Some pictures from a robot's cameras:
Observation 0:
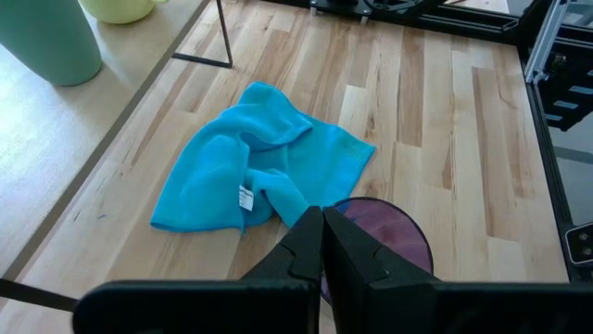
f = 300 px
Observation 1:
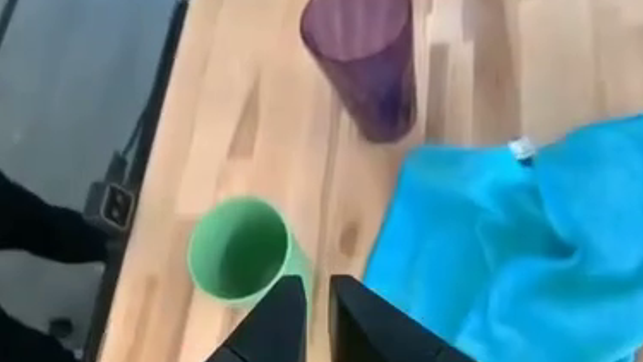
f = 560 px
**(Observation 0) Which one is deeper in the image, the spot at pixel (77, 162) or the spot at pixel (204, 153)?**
the spot at pixel (204, 153)

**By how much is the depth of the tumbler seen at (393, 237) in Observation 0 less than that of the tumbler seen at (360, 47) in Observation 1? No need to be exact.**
231 mm

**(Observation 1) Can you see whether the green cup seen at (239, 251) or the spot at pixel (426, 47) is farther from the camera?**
the spot at pixel (426, 47)

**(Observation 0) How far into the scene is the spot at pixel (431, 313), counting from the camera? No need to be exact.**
37 mm

